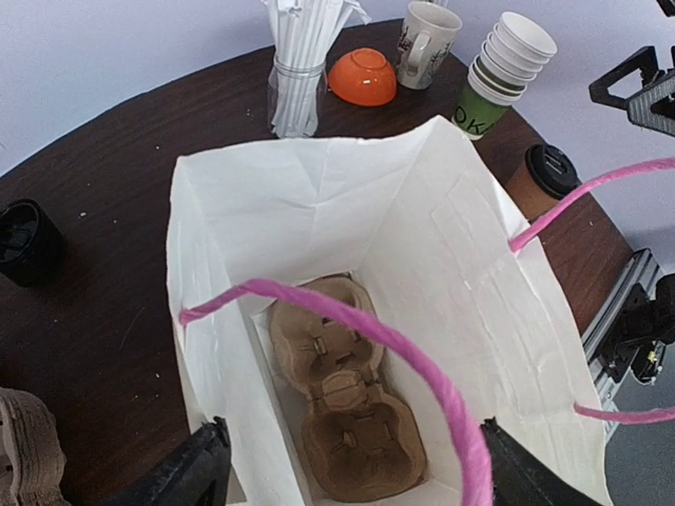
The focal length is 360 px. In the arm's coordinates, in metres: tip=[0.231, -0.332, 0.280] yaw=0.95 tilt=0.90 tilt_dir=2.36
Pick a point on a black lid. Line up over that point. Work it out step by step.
Black lid: at (552, 169)
Spot straight below the gripper: (303, 427)
Offset right in the picture ≈ 0.294 m
Offset up in the picture ≈ 0.290 m
Picture right, in the arm's axes = (cos(yaw), sin(yaw)) = (cos(0.95), sin(0.95)) = (0.582, 0.813)
Picture up, in the arm's axes = (-sin(yaw), cos(yaw)) = (-0.813, 0.582)
Move = offset right · picture right + offset up · picture up = 0.294 · (0.582, 0.813) + 0.290 · (-0.813, 0.582) = (-0.065, 0.408) m
Goal = tip + move = (0.231, -0.332) + (-0.065, 0.408) = (0.166, 0.076) m
Distance to move = √((-0.065)² + 0.408²) = 0.413 m
Lined up before the move (within 0.02 m)? 0.413 ≥ 0.02, so no
